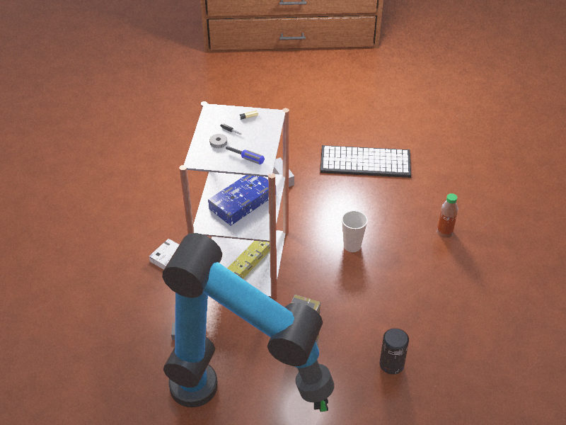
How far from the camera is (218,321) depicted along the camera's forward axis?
2.24 m

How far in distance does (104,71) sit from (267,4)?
2.223ft

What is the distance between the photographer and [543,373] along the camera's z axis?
2113 mm

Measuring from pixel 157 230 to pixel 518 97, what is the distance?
1428mm

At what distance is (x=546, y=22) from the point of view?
330.9cm

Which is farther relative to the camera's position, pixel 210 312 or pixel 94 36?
pixel 94 36

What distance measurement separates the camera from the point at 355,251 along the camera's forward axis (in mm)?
2416

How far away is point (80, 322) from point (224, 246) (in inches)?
18.93

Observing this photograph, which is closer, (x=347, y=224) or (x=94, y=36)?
(x=347, y=224)

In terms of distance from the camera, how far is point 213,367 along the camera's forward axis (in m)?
2.13

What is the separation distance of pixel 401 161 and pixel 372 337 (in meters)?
0.72

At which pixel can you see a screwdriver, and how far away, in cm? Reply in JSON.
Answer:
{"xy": [248, 155], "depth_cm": 197.5}

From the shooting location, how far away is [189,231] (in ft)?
6.97

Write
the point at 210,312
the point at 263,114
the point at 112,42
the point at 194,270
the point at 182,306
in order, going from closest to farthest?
the point at 194,270, the point at 182,306, the point at 263,114, the point at 210,312, the point at 112,42

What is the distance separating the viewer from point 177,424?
6.597ft

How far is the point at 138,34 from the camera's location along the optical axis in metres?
3.25

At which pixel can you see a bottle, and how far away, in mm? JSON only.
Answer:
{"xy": [448, 217], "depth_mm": 2394}

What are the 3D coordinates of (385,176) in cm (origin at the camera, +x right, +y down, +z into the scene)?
(33.9, -11.9, 265.2)

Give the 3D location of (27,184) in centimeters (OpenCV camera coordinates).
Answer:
(-84.2, -9.2, 263.1)
